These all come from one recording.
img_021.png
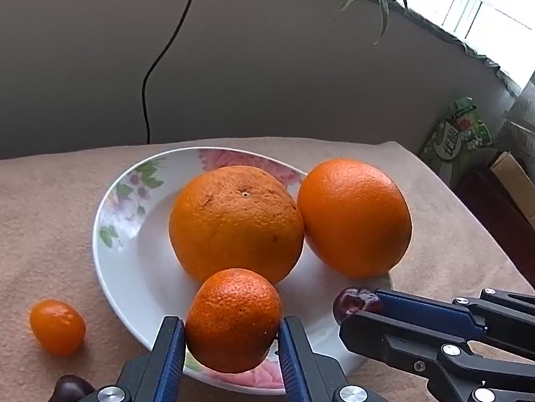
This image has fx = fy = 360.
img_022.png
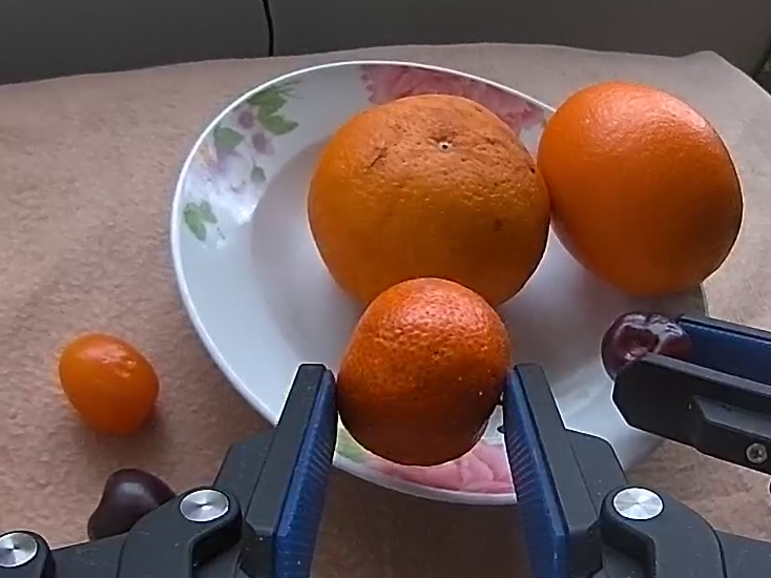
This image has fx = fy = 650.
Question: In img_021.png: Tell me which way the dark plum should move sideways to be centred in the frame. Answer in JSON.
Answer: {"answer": "right"}

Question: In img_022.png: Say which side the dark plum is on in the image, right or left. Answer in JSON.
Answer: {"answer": "left"}

